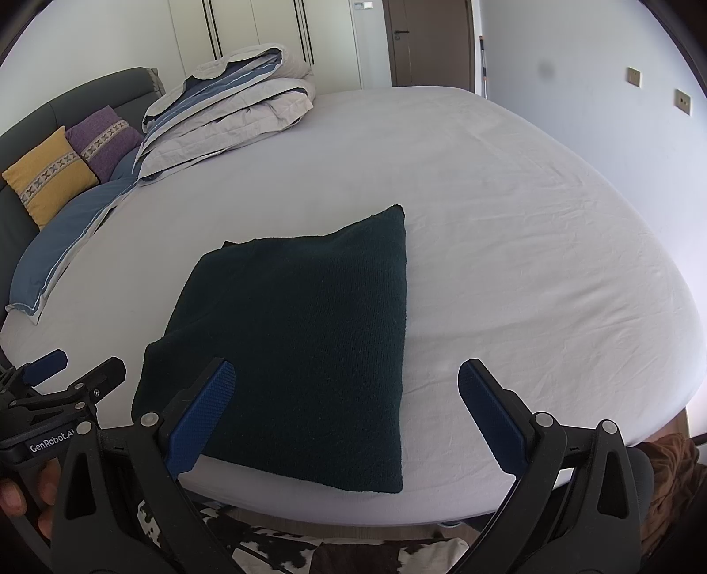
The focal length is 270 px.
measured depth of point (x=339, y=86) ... 231.3 cm
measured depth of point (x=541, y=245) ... 33.2 cm
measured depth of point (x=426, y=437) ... 20.3 cm
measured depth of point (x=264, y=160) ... 64.1 cm
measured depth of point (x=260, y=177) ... 56.8 cm
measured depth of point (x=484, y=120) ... 70.2 cm
